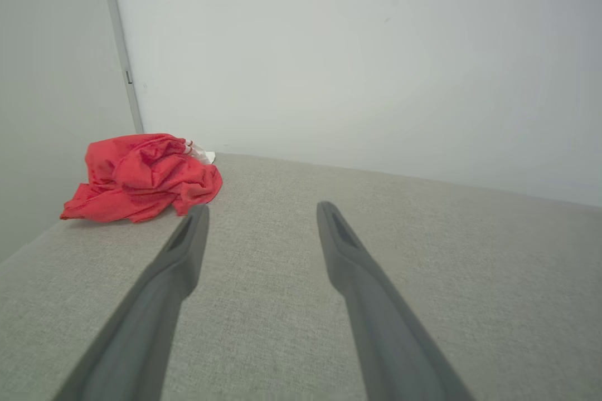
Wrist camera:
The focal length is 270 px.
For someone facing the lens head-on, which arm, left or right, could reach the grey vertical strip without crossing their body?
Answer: right
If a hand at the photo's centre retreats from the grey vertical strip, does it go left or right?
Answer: right
